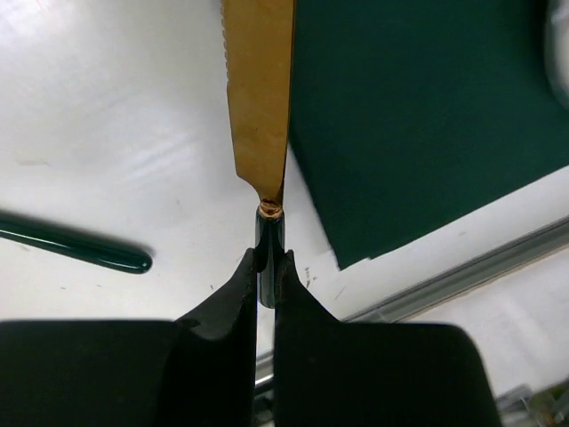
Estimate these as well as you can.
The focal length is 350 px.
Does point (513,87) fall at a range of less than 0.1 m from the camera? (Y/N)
N
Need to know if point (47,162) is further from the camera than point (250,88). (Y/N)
Y
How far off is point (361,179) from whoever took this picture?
around 0.216 m
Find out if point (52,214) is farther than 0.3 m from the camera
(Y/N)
N
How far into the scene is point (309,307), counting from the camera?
around 0.087 m
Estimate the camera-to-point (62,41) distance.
around 0.138 m
